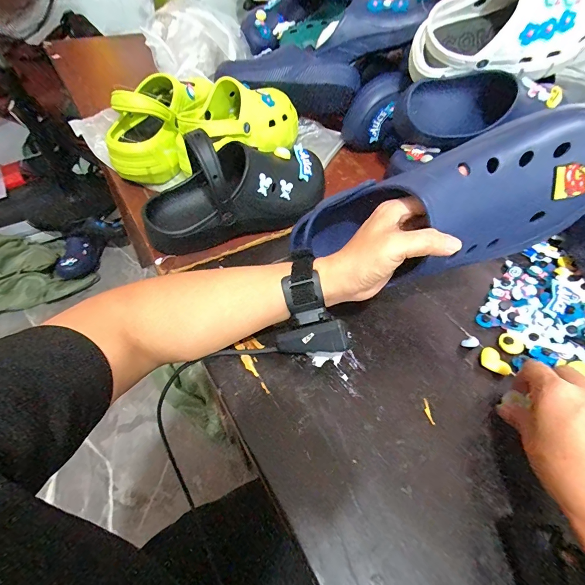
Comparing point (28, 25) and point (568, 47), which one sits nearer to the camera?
point (568, 47)

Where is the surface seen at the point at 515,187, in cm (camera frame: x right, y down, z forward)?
(19.3, -9.1, 29.3)

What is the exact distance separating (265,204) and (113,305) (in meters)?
0.234

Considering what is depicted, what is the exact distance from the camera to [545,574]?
0.249 meters

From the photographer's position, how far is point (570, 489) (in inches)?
8.66

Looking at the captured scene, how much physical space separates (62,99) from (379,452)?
6.365 feet

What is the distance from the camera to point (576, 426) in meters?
0.238

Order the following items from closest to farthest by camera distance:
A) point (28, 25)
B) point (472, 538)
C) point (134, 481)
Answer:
point (472, 538) < point (134, 481) < point (28, 25)

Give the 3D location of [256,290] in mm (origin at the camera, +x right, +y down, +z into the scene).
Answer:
(-35, -1, 321)

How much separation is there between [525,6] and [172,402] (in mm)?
1217

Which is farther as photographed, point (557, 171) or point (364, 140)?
point (364, 140)

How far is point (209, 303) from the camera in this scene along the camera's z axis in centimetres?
31.7

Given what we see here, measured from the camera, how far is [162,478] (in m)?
1.047

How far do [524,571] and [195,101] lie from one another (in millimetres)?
699

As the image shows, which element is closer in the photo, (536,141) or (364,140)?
(536,141)

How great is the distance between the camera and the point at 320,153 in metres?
0.625

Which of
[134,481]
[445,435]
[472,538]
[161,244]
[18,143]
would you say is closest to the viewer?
[472,538]

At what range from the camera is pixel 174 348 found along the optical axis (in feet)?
1.069

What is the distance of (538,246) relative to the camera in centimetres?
48.3

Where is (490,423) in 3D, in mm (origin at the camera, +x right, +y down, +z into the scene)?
(191, 126, 326)

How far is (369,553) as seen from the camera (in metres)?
0.262

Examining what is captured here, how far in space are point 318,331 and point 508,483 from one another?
0.209 m

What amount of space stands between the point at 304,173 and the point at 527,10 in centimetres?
34.5
